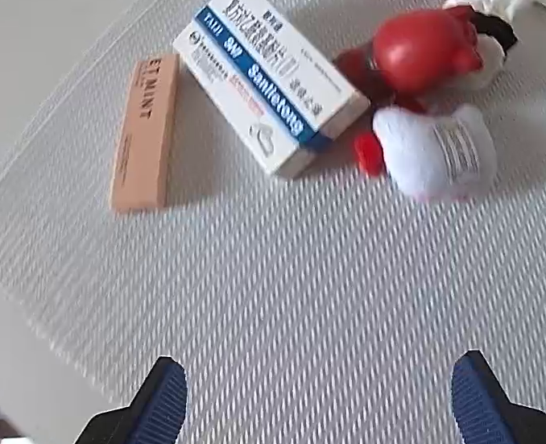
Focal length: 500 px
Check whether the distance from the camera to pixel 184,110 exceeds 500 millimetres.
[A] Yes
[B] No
B
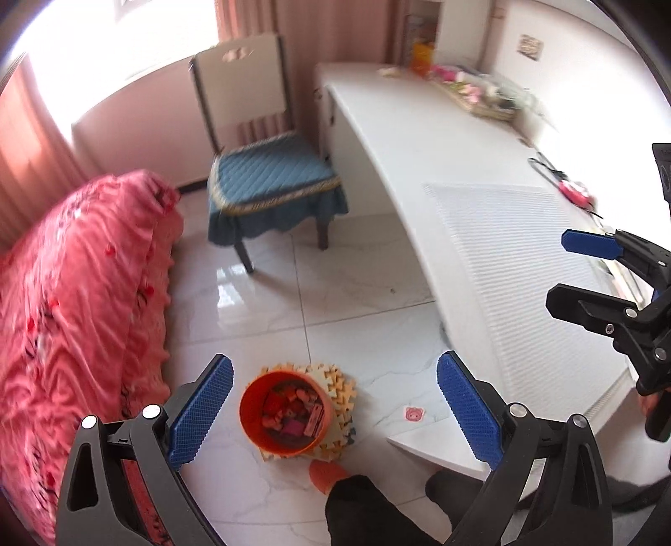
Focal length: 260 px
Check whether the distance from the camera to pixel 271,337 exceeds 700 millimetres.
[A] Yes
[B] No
A
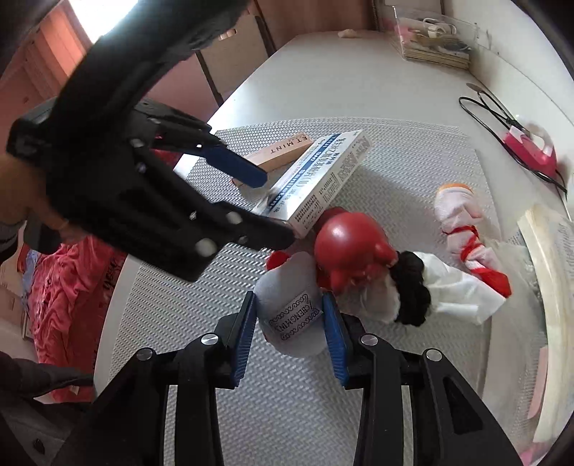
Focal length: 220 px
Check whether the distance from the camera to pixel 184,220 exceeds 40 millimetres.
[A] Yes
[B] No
A
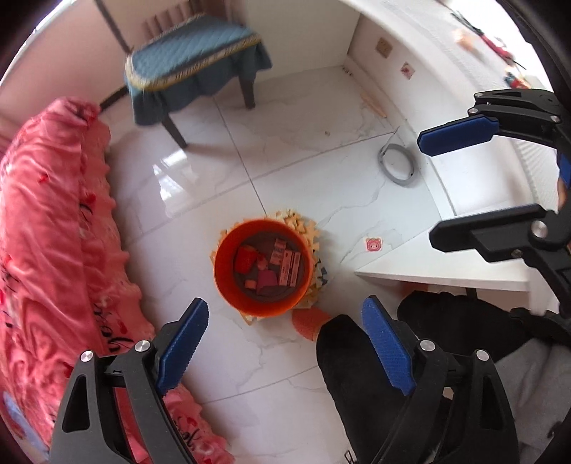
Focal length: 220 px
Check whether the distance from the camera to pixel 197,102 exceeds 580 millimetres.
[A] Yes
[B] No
A
